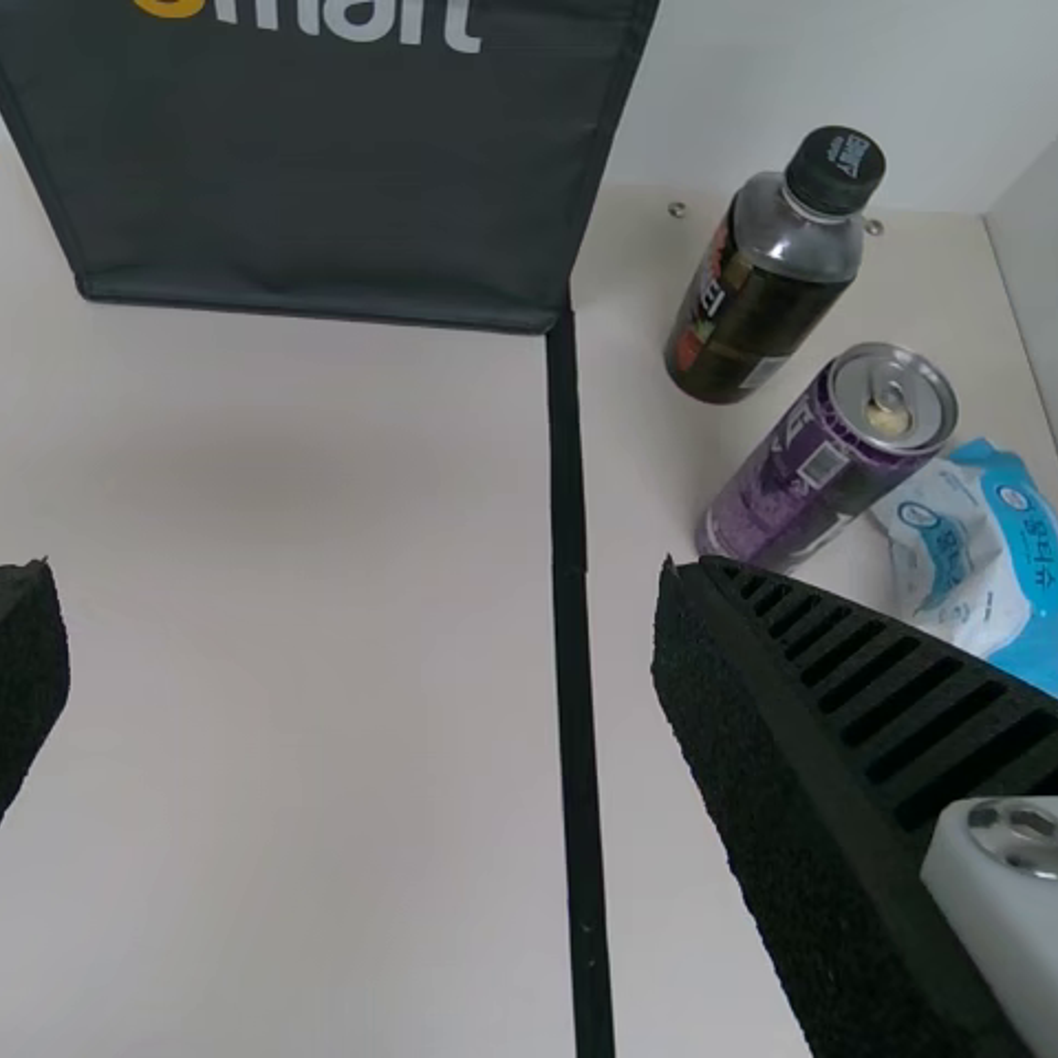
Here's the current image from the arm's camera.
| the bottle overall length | 16.4 cm |
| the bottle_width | 7.1 cm |
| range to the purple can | 37.6 cm |
